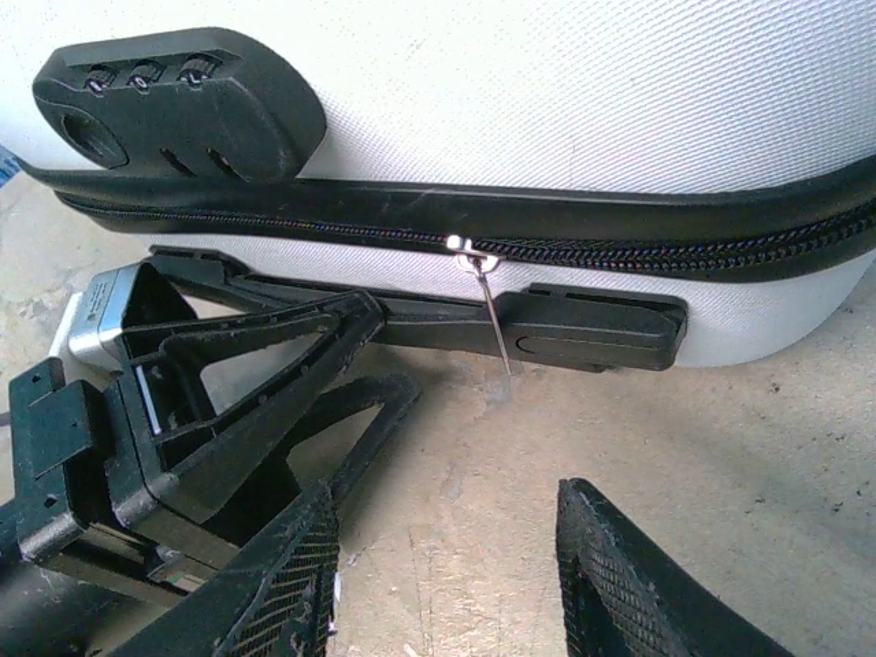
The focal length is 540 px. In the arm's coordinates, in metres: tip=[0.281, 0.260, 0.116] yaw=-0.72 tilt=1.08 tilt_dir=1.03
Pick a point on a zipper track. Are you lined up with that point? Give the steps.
Zipper track: at (776, 247)
Going straight down, the gripper lands at: (546, 583)
Offset right in the picture ≈ 0.068 m
Offset up in the picture ≈ 0.047 m
Picture right, in the arm's axes = (cos(yaw), sin(yaw)) = (cos(-0.72), sin(-0.72)) = (0.752, -0.659)
Picture up, in the arm's axes = (-sin(yaw), cos(yaw)) = (0.659, 0.752)
Move = offset right × picture right + offset up × picture up = 0.068 × (0.752, -0.659) + 0.047 × (0.659, 0.752) = (0.082, -0.009) m
Target = tip + move = (0.281, 0.260) + (0.082, -0.009) = (0.363, 0.251) m
Distance to move = √(0.082² + (-0.009)²) = 0.082 m
Lined up (within 0.02 m)? 0.082 ≥ 0.02, so no
